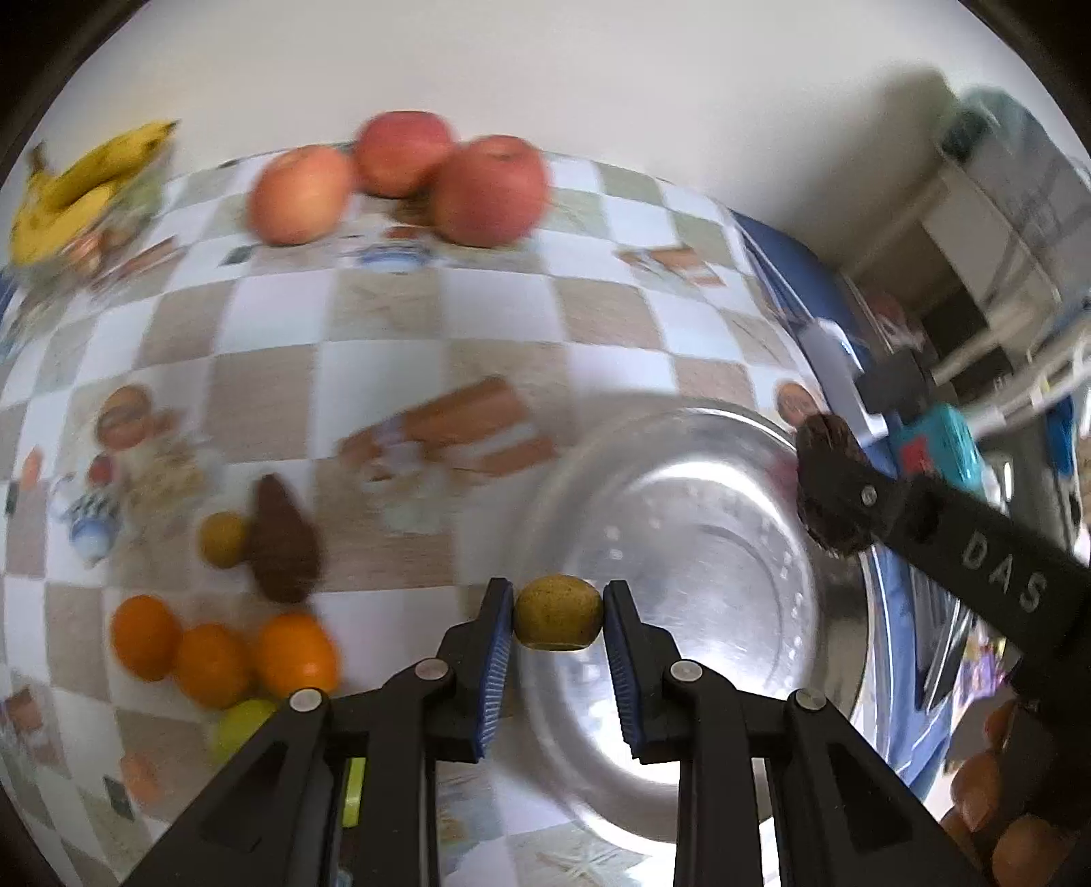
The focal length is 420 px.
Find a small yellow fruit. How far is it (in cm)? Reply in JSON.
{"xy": [558, 611], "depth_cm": 11.3}
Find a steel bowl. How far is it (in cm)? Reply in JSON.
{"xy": [680, 500], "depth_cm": 21.8}
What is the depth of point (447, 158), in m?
0.20
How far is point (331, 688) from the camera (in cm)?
12.7
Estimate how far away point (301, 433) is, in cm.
17.0
